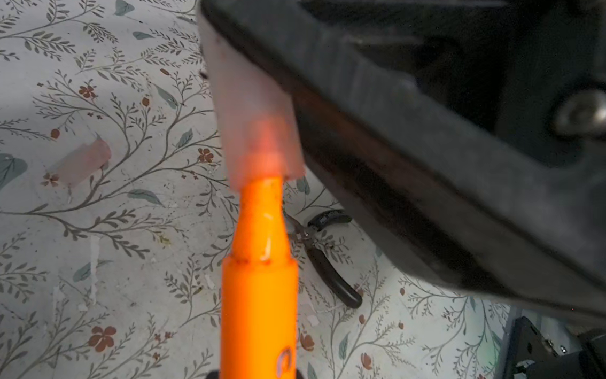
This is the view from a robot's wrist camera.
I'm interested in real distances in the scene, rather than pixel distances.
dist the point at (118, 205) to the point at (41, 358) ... 3.8 inches.
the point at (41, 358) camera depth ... 6.5 inches.
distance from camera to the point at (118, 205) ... 9.2 inches.
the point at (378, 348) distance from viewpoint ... 12.2 inches.
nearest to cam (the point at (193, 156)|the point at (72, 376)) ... The point at (72, 376).
